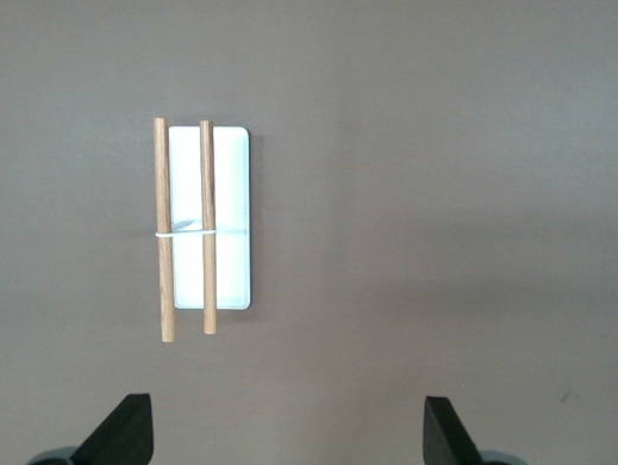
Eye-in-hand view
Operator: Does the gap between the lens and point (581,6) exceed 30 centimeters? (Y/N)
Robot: Y
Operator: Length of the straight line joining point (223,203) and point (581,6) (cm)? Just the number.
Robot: 51.9
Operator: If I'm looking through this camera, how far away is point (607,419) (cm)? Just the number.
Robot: 63.8
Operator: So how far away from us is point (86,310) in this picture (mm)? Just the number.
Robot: 644
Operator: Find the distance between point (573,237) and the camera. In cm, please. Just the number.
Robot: 61.2
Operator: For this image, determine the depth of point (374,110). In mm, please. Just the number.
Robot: 602
